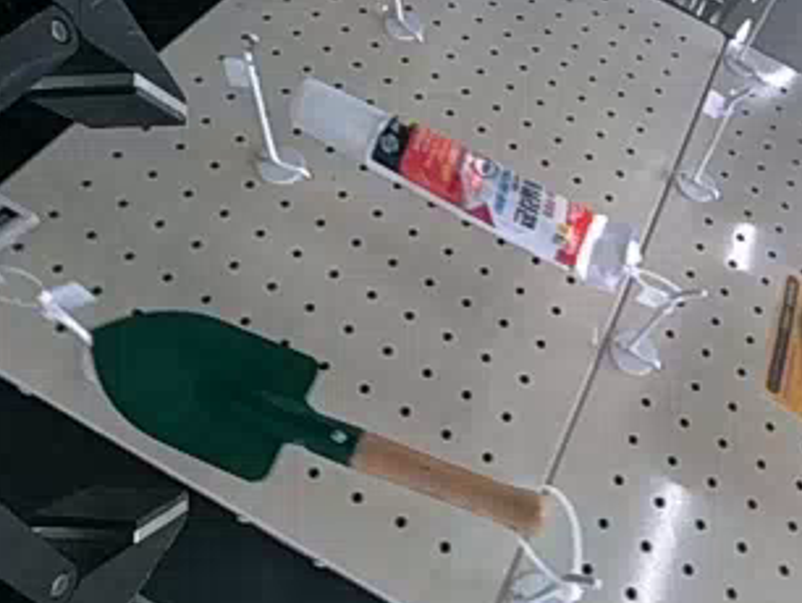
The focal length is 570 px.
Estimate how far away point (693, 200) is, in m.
0.472
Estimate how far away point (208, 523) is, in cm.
33.8
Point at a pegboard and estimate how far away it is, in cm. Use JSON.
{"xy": [446, 326], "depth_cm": 38.2}
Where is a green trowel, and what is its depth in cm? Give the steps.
Location: (205, 384)
Edges: (96, 340), (539, 530)
Apparent span = sqrt((539 - 96)^2 + (530 - 340)^2) = 482 px
Physical span ≈ 21.4 cm
Depth = focal length * physical span / apparent span = 570 * 21.4 / 482 = 25.3 cm
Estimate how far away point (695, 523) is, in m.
0.358
